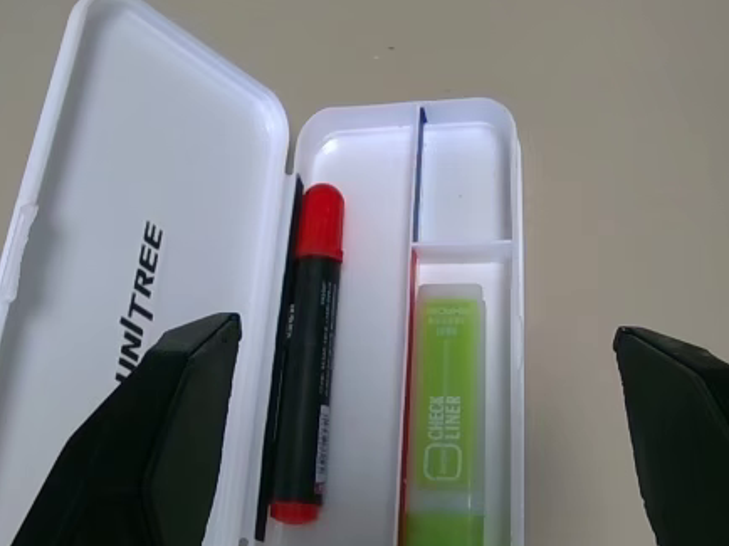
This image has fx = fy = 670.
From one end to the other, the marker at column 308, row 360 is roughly 0.125 metres.
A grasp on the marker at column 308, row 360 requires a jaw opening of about 0.016 metres.
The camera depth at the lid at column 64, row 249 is 0.192 metres.
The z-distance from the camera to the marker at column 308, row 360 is 0.230 metres.
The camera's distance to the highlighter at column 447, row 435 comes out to 0.215 metres.
